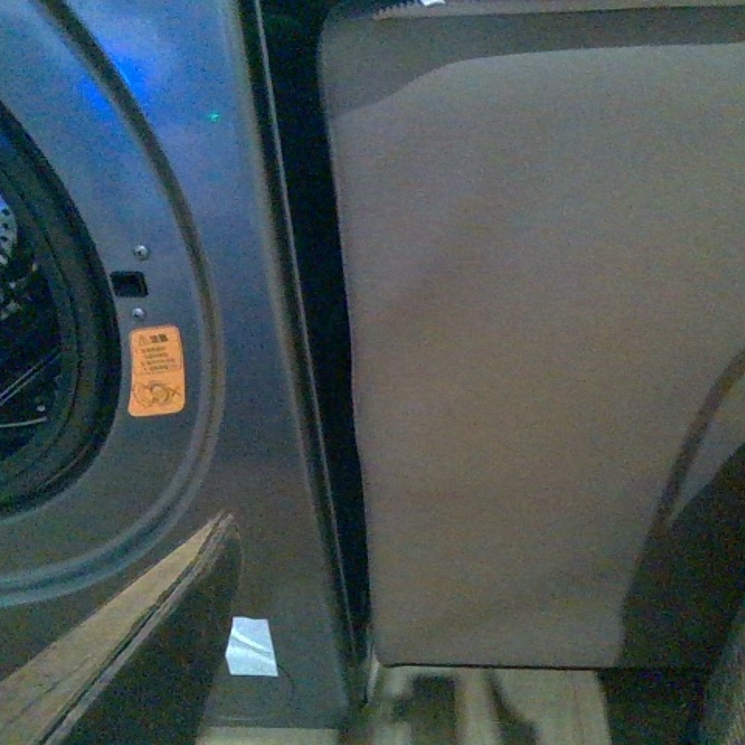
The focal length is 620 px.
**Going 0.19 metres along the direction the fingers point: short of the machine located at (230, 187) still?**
yes

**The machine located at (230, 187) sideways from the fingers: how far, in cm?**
left 11.3

